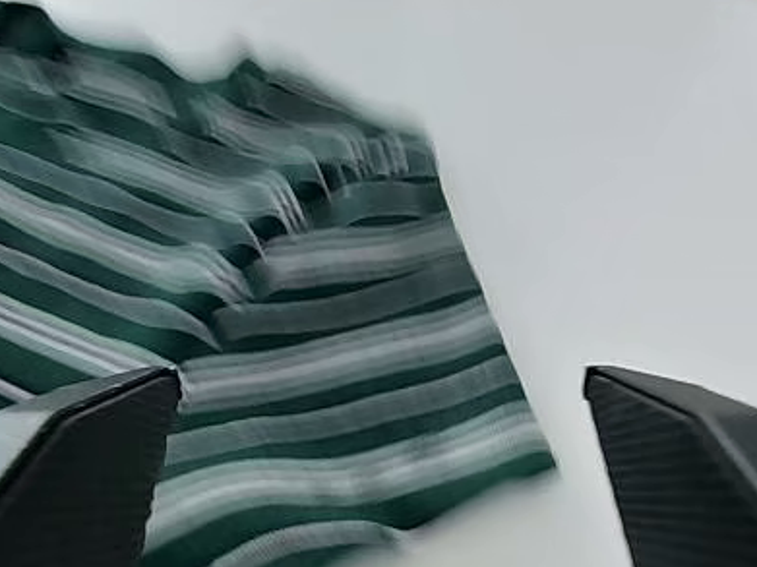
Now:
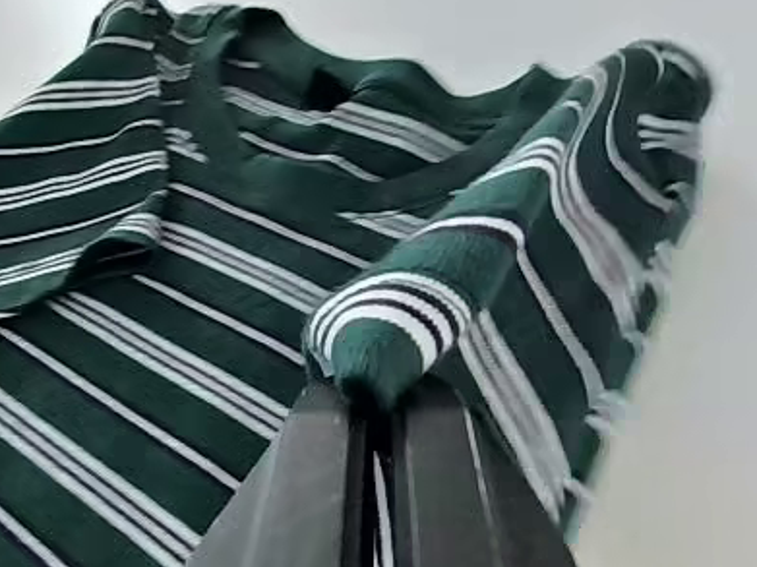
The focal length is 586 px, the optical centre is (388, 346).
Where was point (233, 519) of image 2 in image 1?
on the gripper
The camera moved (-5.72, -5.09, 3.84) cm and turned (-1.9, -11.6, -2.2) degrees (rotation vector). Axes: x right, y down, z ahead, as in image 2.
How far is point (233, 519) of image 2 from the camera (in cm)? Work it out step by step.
Same point in image 1: it moves with the camera, so can't triangulate
Depth by eye ~ 6.5 cm
